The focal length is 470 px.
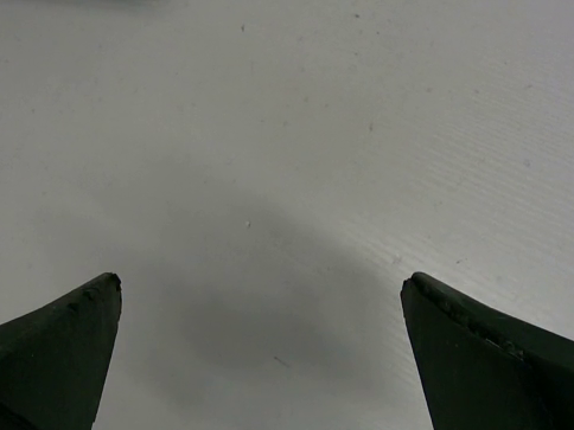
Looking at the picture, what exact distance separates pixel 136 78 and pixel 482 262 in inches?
9.43

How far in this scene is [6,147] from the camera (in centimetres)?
30.3

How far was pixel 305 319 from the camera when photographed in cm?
26.6

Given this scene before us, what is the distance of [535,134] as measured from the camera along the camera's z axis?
0.267 metres

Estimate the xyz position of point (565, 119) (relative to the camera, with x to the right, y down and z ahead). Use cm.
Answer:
(15.5, -5.4, 26.6)

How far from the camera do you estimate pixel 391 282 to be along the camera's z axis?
0.264 m

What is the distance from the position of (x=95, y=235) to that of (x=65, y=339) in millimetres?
196

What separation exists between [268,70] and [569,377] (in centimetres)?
25.4

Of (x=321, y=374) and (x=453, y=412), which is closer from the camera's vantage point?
(x=453, y=412)

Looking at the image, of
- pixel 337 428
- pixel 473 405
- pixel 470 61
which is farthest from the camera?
pixel 470 61

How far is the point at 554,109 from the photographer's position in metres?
0.267

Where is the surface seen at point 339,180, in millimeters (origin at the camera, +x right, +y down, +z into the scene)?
(30, -20, 276)

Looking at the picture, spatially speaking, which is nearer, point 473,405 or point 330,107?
point 473,405

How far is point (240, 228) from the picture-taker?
0.912 feet

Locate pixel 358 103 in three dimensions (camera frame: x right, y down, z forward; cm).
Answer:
(4.2, -6.7, 28.1)

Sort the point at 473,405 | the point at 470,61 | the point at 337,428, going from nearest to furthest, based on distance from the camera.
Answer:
the point at 473,405 < the point at 337,428 < the point at 470,61

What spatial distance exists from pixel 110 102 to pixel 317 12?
145 millimetres

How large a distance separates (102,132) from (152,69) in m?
0.053

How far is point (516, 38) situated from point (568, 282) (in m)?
0.142

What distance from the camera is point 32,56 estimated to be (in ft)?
1.021

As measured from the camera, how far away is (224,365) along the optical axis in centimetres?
26.8

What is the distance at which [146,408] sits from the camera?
269 millimetres
